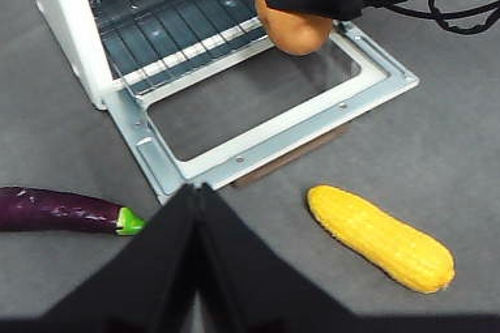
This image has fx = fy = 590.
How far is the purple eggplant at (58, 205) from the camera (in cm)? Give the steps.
True span ~ 3.4 cm
Endpoints: (58, 228), (59, 192)
Apparent span = sqrt((59 - 58)**2 + (228 - 192)**2) = 36 px
Depth = focal length * true span / apparent span = 590 * 3.4 / 36 = 55.7 cm
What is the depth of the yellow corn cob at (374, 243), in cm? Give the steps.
True span ~ 4.2 cm
Endpoints: (366, 258), (391, 216)
Apparent span = sqrt((391 - 366)**2 + (258 - 216)**2) = 49 px
Depth = focal length * true span / apparent span = 590 * 4.2 / 49 = 50.6 cm
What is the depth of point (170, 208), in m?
0.115
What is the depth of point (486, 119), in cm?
61.9
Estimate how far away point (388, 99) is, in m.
0.585
